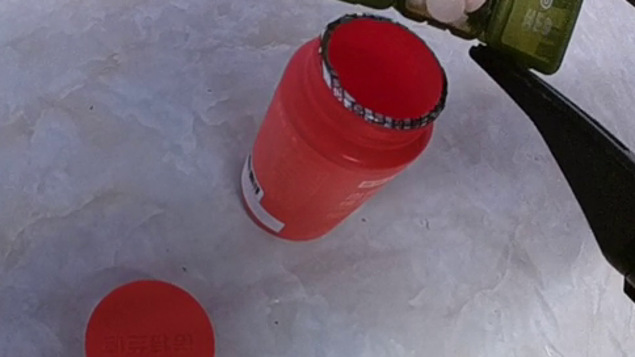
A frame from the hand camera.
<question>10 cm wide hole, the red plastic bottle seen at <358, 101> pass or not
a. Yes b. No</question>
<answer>a.</answer>
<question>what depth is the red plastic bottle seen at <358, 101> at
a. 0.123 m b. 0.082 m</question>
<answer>a.</answer>
